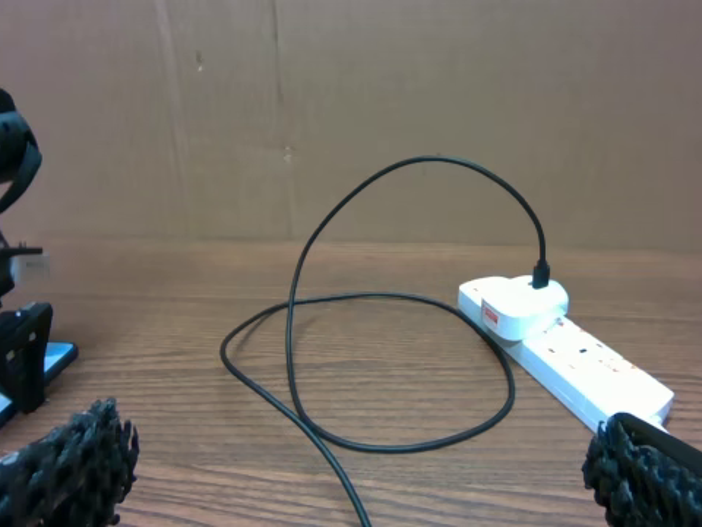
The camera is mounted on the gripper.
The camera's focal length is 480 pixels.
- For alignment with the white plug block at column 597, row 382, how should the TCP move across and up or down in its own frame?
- 6.3 inches right, 5.8 inches down.
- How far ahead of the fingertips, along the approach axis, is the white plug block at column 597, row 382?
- 7.9 inches.
